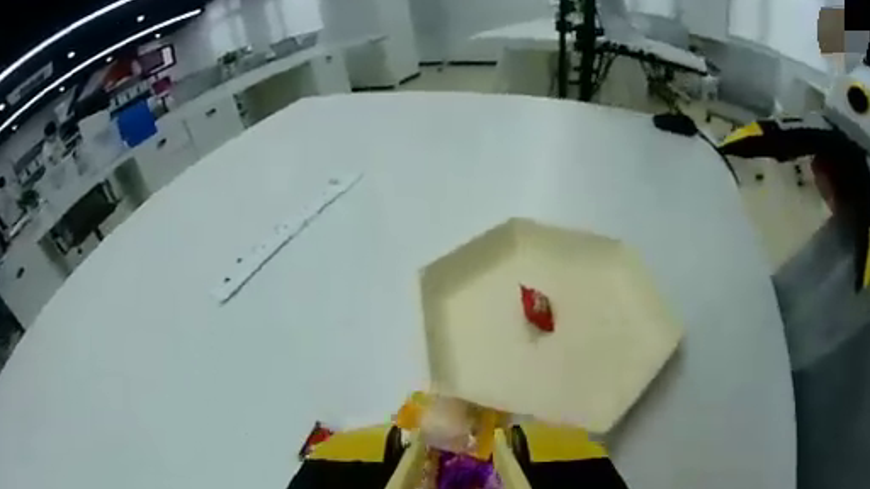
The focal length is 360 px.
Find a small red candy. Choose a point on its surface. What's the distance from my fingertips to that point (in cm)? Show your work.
Where the fingertips would meet: at (443, 412), depth ≈ 12.4 cm
Small red candy: at (536, 303), depth ≈ 27.7 cm
Ahead = object depth - fingertip depth = 27.7 - 12.4 = 15.3 cm
Right of the fingertips ≈ 7.0 cm
Down from the fingertips ≈ -2.7 cm
Distance = √(ahead² + right² + down²) = √(15.3² + 7.0² + (-2.7)²) = 17.0 cm
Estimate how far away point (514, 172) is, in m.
0.484
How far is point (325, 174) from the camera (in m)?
0.550
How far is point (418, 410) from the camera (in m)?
0.219
